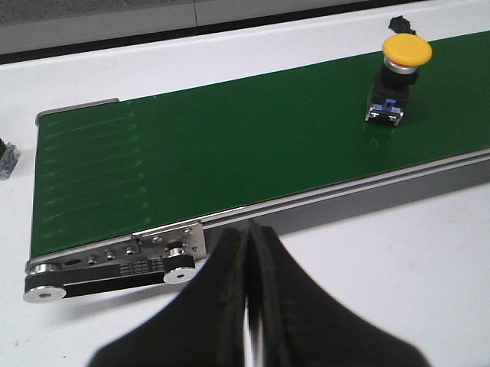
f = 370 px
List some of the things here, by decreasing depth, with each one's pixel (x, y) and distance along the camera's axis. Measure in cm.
1. small black object: [399, 24]; 55.2 cm
2. green rectangular board: [109, 170]; 32.7 cm
3. yellow and black object: [405, 51]; 30.3 cm
4. small black object: [293, 323]; 6.8 cm

